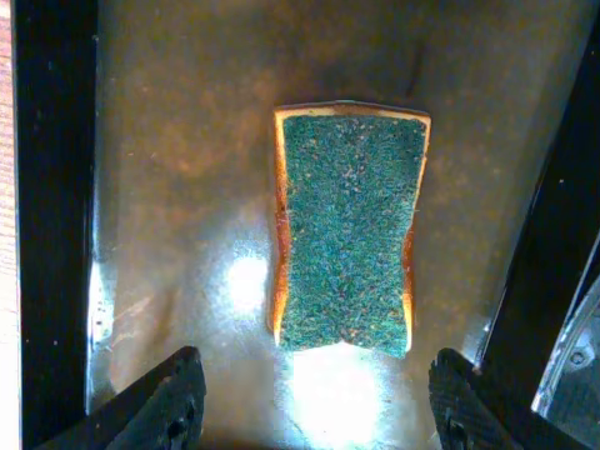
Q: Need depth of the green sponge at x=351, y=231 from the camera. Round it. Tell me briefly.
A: 6 inches from the camera.
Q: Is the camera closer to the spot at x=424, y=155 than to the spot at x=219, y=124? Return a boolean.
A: True
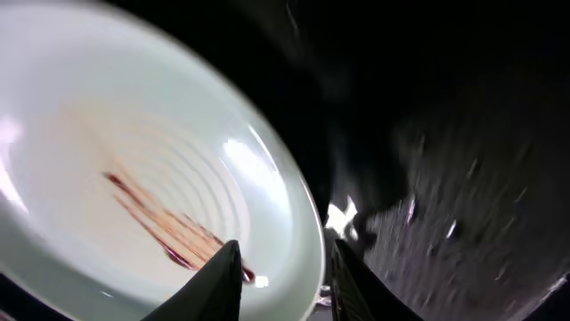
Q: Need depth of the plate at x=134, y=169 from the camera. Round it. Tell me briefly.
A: 5 inches from the camera.
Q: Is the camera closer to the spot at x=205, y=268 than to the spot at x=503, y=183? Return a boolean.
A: True
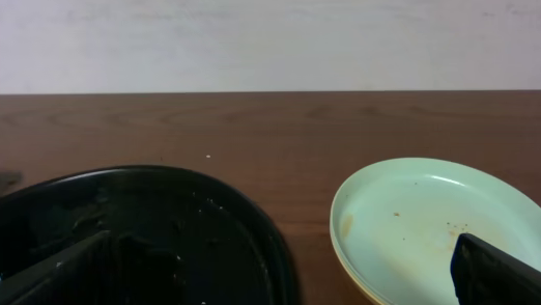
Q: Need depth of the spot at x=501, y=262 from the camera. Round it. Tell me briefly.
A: 3 inches from the camera.
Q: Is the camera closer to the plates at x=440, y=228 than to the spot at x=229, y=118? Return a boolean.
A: True
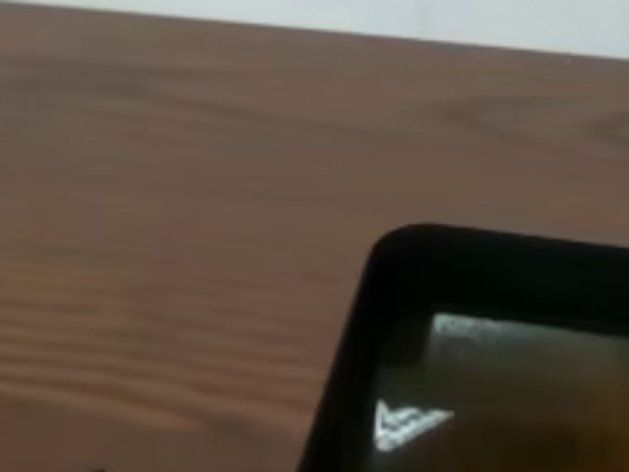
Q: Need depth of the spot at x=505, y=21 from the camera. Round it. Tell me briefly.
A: 23 inches from the camera.
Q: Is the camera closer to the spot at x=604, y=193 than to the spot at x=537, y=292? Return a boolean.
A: False
